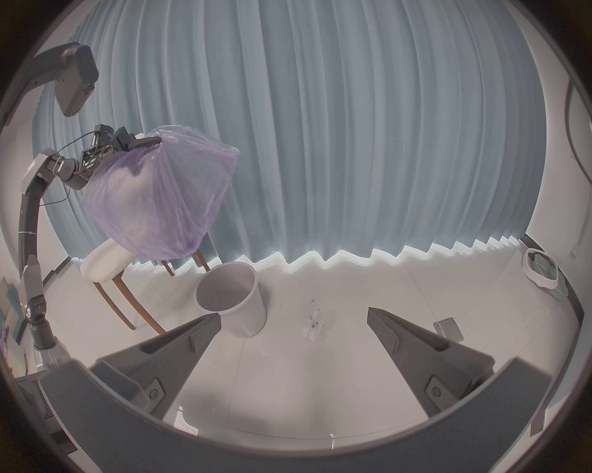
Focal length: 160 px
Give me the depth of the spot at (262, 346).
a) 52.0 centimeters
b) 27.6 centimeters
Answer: a) 52.0 centimeters
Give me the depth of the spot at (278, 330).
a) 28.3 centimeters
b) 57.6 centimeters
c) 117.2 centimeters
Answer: b) 57.6 centimeters
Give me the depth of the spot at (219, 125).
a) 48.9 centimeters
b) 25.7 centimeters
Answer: a) 48.9 centimeters
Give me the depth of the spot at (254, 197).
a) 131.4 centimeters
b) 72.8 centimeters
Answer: b) 72.8 centimeters
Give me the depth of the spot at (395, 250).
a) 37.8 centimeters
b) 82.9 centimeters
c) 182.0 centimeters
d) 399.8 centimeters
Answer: b) 82.9 centimeters
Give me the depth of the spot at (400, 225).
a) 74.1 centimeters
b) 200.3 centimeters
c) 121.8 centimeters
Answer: a) 74.1 centimeters
